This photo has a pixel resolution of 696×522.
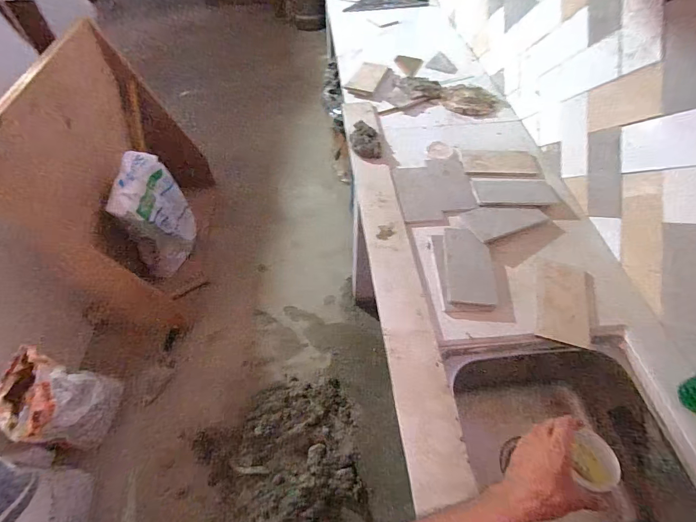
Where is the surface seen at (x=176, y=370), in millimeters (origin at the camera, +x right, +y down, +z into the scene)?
(-733, 464, 1611)

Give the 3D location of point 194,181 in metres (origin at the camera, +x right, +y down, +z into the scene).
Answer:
(-0.954, -0.499, 2.287)

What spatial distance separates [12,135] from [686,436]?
192.9cm

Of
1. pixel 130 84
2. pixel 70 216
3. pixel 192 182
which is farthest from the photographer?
pixel 192 182

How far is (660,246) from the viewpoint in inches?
29.73

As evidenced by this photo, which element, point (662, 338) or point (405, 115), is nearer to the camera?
point (662, 338)

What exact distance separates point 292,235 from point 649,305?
154.0 centimetres

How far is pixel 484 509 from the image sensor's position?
1.423 ft

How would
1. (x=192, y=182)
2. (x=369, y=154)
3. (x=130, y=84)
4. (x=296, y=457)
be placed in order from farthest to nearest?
(x=192, y=182) → (x=130, y=84) → (x=296, y=457) → (x=369, y=154)

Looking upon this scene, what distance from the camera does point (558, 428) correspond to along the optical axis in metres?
0.54

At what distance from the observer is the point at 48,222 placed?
57.01 inches

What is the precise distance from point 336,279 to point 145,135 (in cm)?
125.1

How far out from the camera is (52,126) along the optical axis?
1.31 metres

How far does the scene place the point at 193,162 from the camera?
2.23 meters

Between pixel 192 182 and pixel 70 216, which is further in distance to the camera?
pixel 192 182

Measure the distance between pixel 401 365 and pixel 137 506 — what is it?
1.14 metres

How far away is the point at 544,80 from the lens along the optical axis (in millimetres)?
1060

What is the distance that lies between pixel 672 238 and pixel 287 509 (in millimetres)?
1284

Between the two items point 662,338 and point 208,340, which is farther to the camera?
point 208,340

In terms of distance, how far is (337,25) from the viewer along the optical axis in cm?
161.5

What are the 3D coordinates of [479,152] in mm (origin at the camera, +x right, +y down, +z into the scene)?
(384, -320, 1070)

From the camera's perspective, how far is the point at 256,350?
1.64 meters

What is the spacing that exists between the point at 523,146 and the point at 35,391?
5.228 feet
